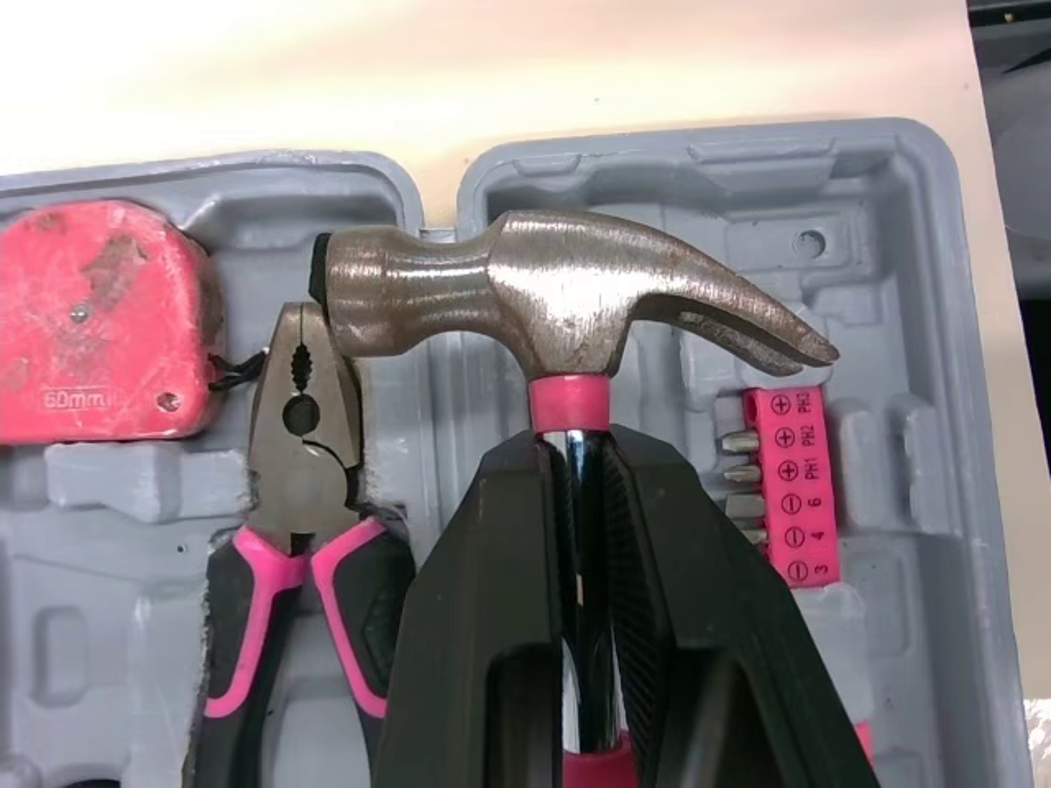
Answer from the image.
What is the longest measurement of the pink bit strip at column 787, row 485? -> 0.046 m
width of the pink bit strip at column 787, row 485? -> 0.016 m
Between the pink bit strip at column 787, row 485 and the hammer at column 559, row 296, which is further from where the shot was taken? -> the pink bit strip
